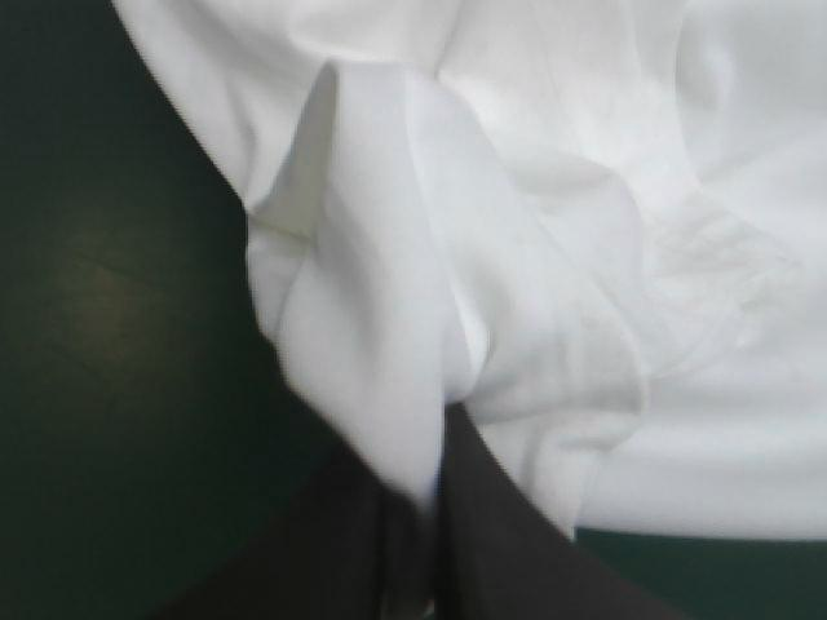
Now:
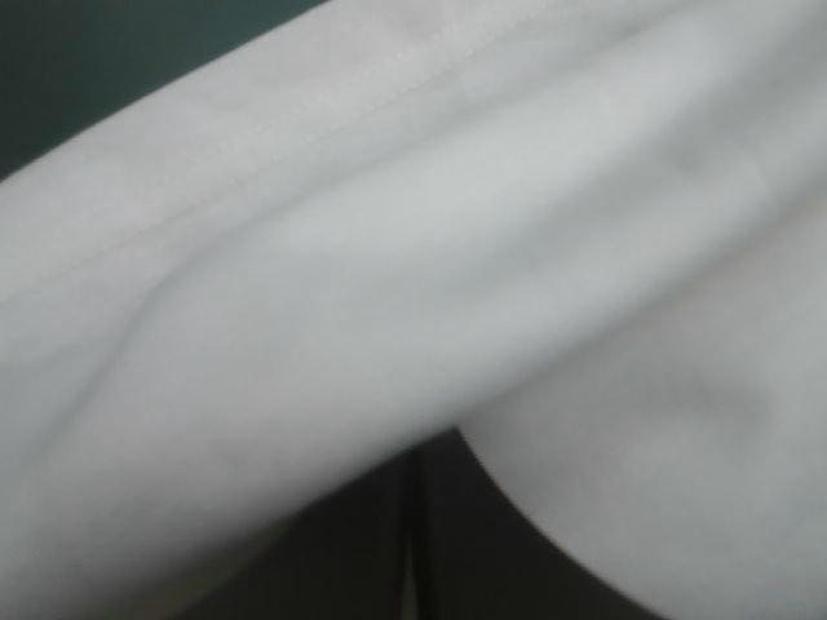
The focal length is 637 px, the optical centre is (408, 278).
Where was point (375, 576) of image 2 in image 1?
on the gripper
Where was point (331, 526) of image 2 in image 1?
on the gripper
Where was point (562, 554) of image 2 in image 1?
on the gripper
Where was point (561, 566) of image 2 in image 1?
on the gripper
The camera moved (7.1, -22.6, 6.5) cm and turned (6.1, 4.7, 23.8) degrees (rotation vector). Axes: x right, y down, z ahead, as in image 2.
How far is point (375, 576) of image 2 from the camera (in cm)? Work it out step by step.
Same point in image 1: it moves with the camera, so can't triangulate
Estimated depth: about 6.5 cm
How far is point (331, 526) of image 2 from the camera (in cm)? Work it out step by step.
Same point in image 1: it moves with the camera, so can't triangulate
Estimated depth: about 7.6 cm
